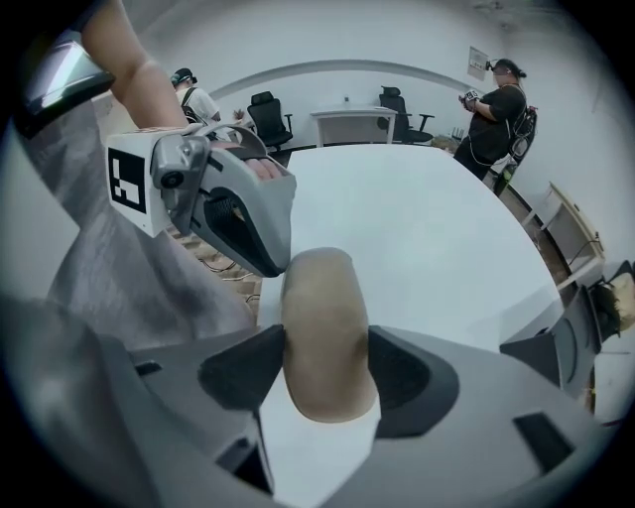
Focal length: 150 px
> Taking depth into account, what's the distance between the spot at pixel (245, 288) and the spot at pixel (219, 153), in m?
1.122 meters
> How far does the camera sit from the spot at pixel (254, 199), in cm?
10.0 centimeters
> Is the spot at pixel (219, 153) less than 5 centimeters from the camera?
no
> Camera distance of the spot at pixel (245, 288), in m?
1.032 meters
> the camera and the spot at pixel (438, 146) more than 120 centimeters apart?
yes
